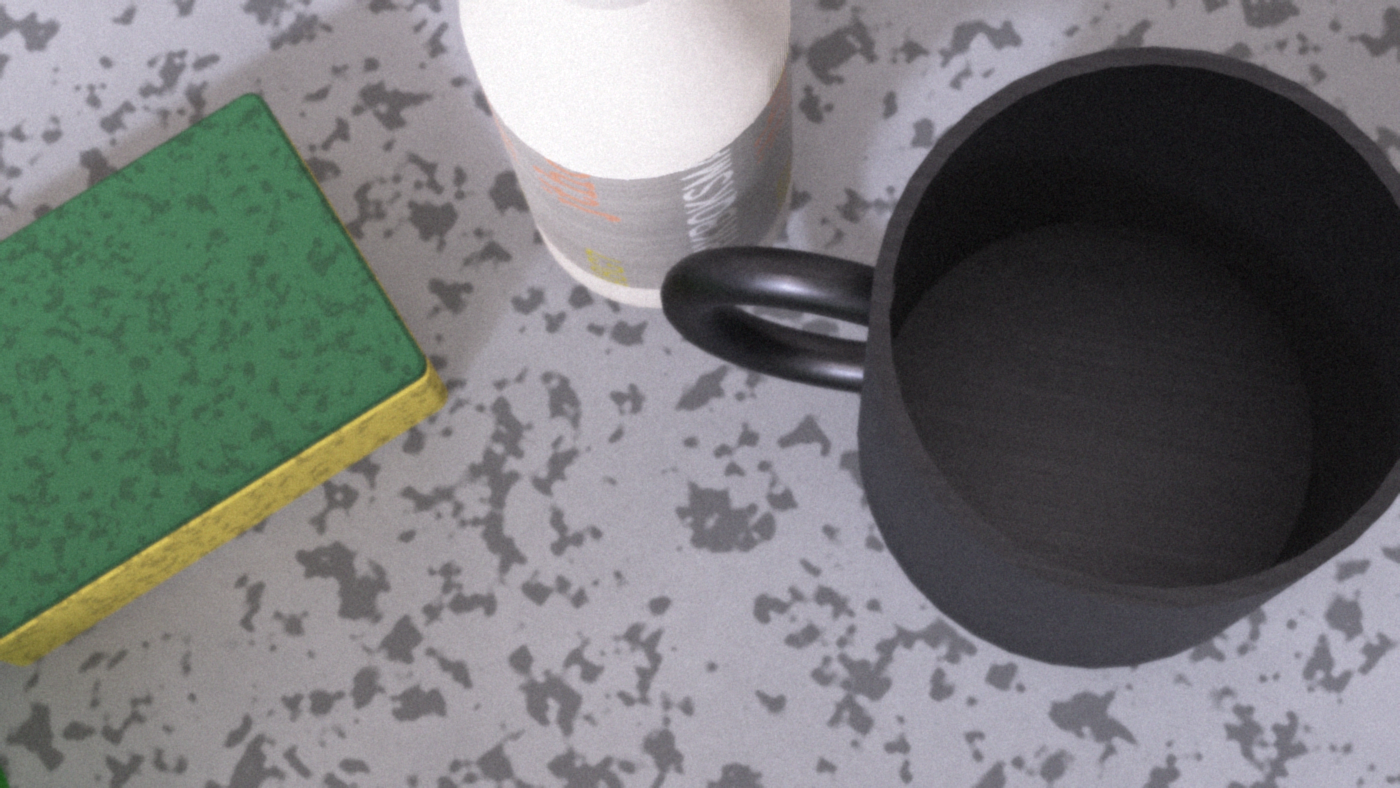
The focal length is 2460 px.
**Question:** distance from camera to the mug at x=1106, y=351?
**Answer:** about 473 millimeters

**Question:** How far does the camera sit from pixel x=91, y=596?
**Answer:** about 454 millimeters

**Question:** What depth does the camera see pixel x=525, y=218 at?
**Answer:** about 488 millimeters

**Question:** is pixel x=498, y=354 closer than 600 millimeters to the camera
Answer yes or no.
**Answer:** yes

